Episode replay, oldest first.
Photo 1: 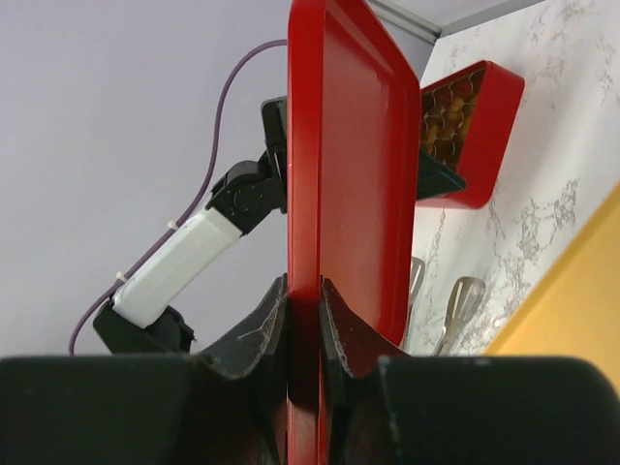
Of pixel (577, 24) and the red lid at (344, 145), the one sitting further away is pixel (577, 24).
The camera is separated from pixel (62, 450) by 2.9 cm.
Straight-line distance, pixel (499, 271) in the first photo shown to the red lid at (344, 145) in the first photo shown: 33.9 cm.
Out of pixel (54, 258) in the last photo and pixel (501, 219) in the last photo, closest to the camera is pixel (501, 219) in the last photo.
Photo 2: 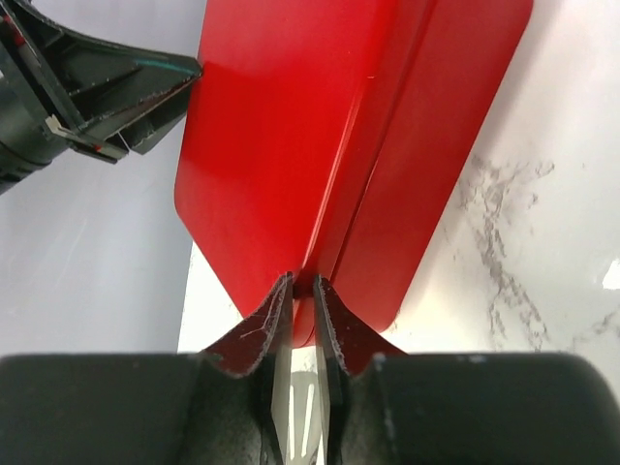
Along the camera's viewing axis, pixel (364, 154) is 13.1 cm out.
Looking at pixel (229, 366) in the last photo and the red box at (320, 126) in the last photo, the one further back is the red box at (320, 126) in the last photo.
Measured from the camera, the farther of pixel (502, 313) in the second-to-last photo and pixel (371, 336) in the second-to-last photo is pixel (502, 313) in the second-to-last photo.
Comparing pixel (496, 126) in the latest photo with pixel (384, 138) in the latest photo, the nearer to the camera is pixel (384, 138) in the latest photo.
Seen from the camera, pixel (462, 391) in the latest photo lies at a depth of 3.1 cm.
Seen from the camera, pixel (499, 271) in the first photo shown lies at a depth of 43.5 cm.
